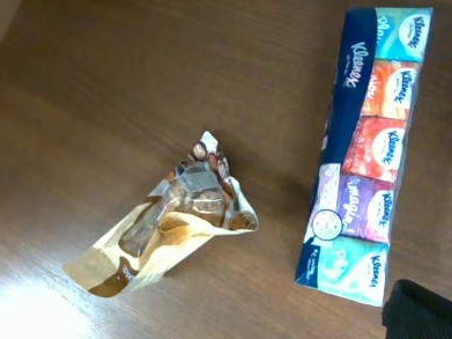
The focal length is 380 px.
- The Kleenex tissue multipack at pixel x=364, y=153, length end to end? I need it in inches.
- 10.4 inches
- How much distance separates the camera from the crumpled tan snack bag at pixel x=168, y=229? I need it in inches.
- 15.6 inches
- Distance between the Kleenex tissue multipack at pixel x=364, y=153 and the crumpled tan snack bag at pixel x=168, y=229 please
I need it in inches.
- 8.1 inches
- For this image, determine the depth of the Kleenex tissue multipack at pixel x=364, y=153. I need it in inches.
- 13.0 inches
